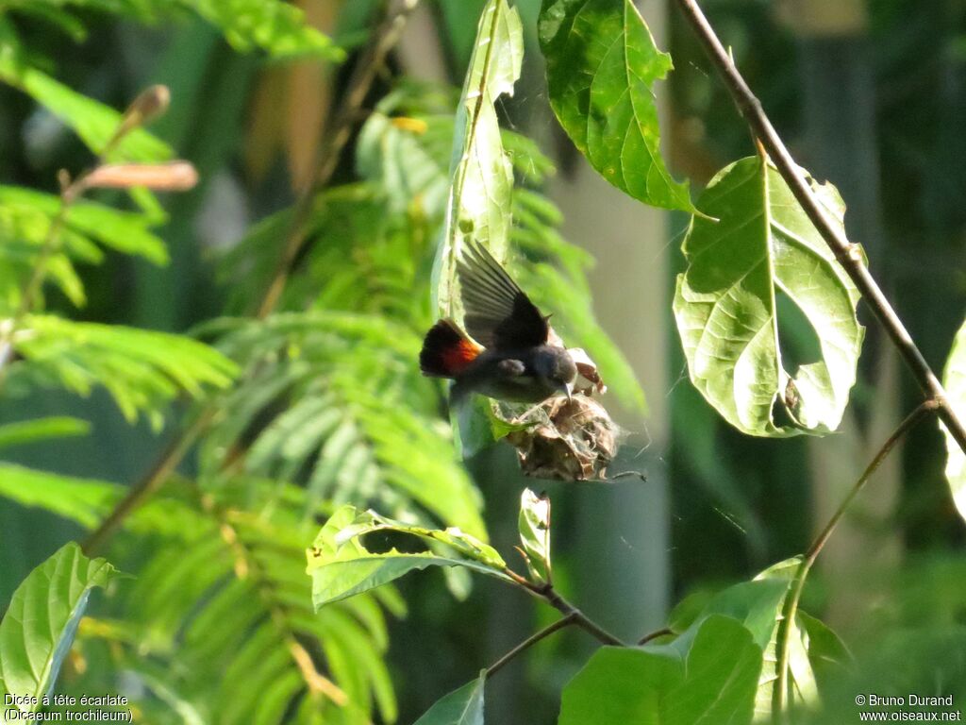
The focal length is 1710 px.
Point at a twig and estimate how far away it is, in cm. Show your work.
Position in the image: (870, 472)
Edges: (806, 559), (927, 400)
Size in pixels = √((927 − 806)² + (559 − 400)²) = 200 px
Real size ≈ 6.8 cm
Depth = focal length × real size / size in pixels = 1710 × 6.8 / 200 = 58.1 cm
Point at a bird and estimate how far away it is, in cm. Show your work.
Position in the image: (496, 340)
Edges: (456, 263), (539, 402)
Size in pixels = √((539 − 456)² + (402 − 263)²) = 162 px
Real size ≈ 5.7 cm
Depth = focal length × real size / size in pixels = 1710 × 5.7 / 162 = 60.2 cm
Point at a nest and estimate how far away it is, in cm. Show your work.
Position in the image: (567, 440)
Edges: (514, 446), (620, 433)
Size in pixels = √((620 − 514)² + (446 − 433)²) = 107 px
Real size ≈ 4.1 cm
Depth = focal length × real size / size in pixels = 1710 × 4.1 / 107 = 65.5 cm
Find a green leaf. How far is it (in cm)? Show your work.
Position in the image: (754, 302)
Edges: (740, 160), (791, 435)
Size in pixels = √((791 − 740)² + (435 − 160)²) = 280 px
Real size ≈ 10.5 cm
Depth = focal length × real size / size in pixels = 1710 × 10.5 / 280 = 64.1 cm
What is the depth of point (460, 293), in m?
0.612
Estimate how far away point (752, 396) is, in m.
0.636
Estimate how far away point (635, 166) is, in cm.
59.9
